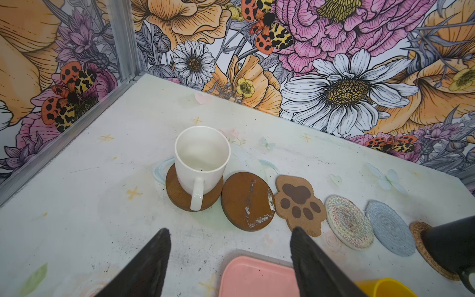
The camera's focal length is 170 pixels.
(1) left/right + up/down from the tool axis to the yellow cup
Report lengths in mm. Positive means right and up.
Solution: (195, -156)
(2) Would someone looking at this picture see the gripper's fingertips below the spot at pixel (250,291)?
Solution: no
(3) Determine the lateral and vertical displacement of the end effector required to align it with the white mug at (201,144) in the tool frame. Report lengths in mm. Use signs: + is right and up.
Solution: (-48, -43)
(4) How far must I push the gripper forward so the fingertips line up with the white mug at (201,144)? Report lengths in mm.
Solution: 194
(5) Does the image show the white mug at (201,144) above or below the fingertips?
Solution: above
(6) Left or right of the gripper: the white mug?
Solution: left
